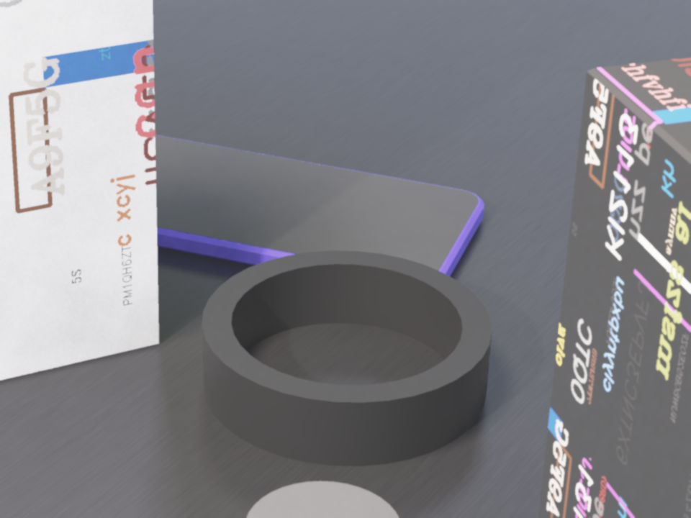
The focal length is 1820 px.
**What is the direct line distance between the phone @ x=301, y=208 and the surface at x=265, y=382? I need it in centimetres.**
approx. 14.6 centimetres

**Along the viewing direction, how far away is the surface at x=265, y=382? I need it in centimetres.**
approx. 56.5 centimetres

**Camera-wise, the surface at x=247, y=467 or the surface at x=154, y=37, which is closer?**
the surface at x=247, y=467

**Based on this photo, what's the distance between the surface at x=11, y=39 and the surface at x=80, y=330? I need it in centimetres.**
approx. 10.9 centimetres

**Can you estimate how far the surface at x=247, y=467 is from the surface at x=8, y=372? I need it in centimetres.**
approx. 9.3 centimetres

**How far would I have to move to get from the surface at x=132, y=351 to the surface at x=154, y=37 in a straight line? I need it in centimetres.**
approx. 27.8 centimetres

